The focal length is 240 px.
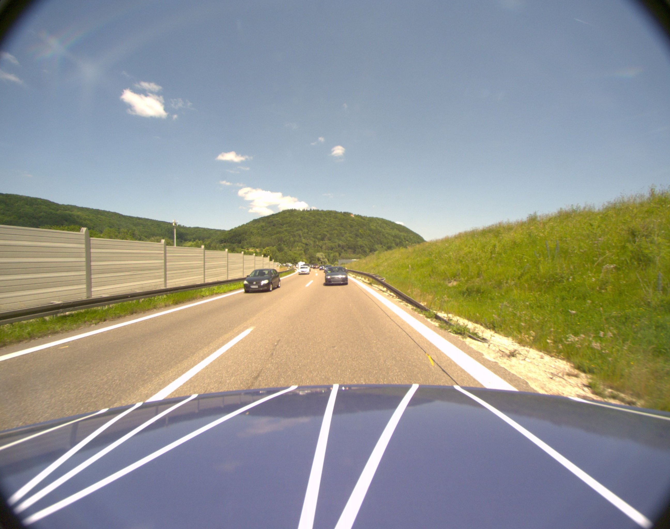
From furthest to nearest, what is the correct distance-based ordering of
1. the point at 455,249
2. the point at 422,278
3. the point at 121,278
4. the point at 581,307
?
the point at 455,249 > the point at 422,278 > the point at 121,278 > the point at 581,307

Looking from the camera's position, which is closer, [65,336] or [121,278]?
[65,336]

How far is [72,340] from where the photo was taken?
19.2 feet

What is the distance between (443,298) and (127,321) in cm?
1141

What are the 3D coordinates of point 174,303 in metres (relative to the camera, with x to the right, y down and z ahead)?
(-6.99, 1.59, 10.17)

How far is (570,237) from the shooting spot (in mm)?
9783

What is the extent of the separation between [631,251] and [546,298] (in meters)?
2.06

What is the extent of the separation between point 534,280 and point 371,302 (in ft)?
18.7

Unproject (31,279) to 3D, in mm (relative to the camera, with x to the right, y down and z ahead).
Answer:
(-9480, 377, 7310)

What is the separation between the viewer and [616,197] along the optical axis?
12.6 m

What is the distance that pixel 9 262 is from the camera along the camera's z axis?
269 inches

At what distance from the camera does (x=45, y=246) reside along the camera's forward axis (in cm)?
767

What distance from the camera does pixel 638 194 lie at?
1242 centimetres

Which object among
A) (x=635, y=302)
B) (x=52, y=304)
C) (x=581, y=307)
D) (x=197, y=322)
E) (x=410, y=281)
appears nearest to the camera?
(x=635, y=302)

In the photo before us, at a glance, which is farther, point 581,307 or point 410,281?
point 410,281

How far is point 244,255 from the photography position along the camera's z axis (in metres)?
25.1

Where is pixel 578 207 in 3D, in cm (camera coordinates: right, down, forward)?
(1414, -348, 1376)

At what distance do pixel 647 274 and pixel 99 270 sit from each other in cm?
1716

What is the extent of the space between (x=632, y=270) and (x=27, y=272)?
16.7 meters

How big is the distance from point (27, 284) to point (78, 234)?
2279 millimetres

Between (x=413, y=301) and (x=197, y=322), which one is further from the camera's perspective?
(x=413, y=301)

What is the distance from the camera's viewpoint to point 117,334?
6366 millimetres

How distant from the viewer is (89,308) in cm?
720
